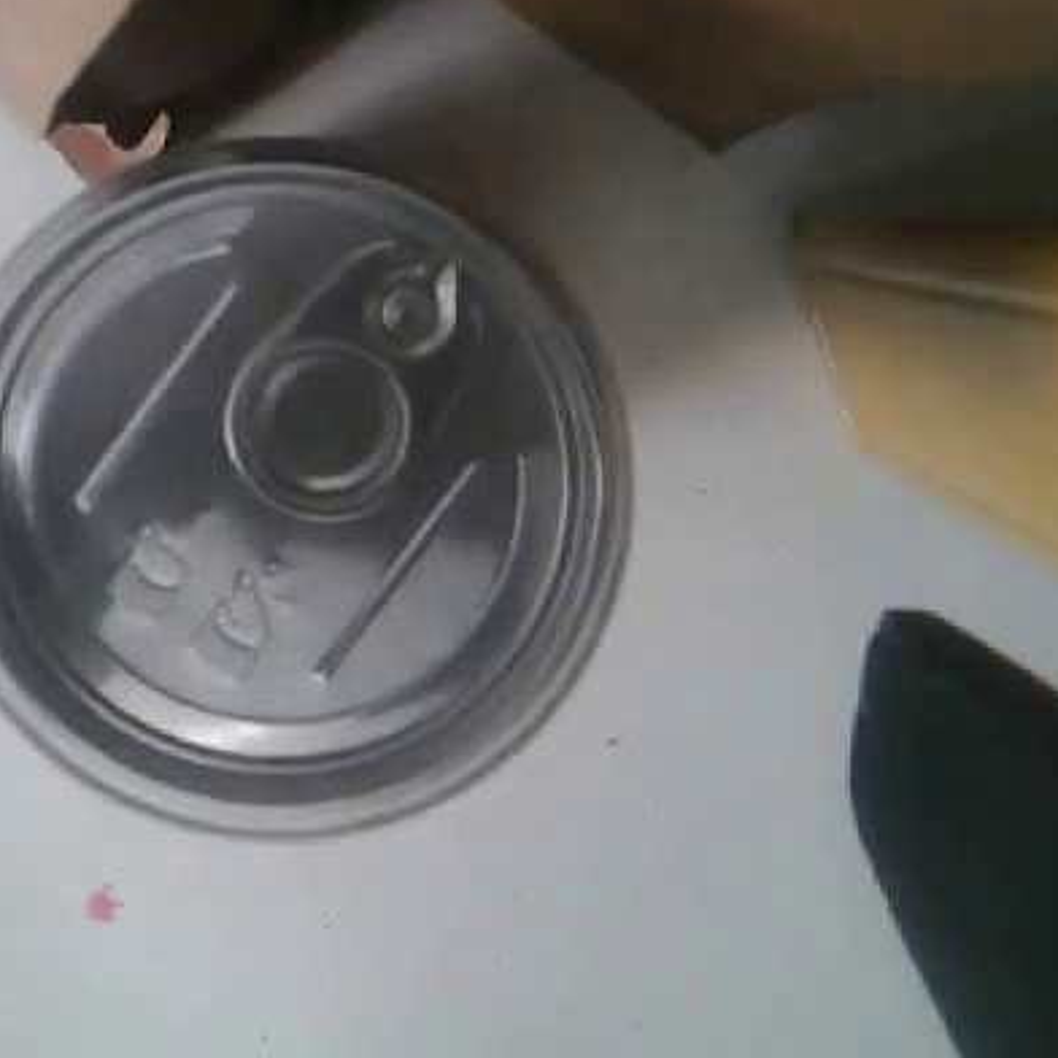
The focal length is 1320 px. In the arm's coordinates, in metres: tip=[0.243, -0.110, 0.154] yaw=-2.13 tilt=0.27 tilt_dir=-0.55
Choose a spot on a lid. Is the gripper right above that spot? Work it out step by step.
Lid: at (276, 481)
Going straight down, the gripper lands at: (351, 607)
Offset right in the picture ≈ -0.008 m
Offset up in the picture ≈ 0.014 m
Picture right, in the arm's axes = (cos(yaw), sin(yaw)) = (cos(-2.13), sin(-2.13)) = (-0.531, -0.848)
Picture up, in the arm's axes = (-sin(yaw), cos(yaw)) = (0.848, -0.531)
Move = offset right · picture right + offset up · picture up = -0.008 · (-0.531, -0.848) + 0.014 · (0.848, -0.531) = (0.016, -0.001) m
Target = tip + move = (0.243, -0.110) + (0.016, -0.001) = (0.259, -0.111) m
Distance to move = √(0.016² + (-0.001)²) = 0.016 m
Lined up (within 0.02 m)? 0.016 < 0.02, so yes
